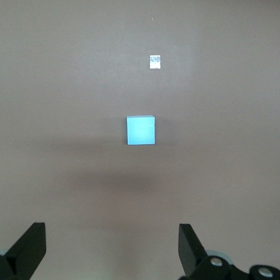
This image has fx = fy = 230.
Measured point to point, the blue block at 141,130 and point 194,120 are 14.5 cm apart.
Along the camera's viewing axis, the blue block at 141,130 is 50.3 cm out.
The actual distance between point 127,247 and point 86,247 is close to 11.1 cm.
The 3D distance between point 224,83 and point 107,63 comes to 28.0 cm.
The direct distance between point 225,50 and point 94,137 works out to 37.3 cm.
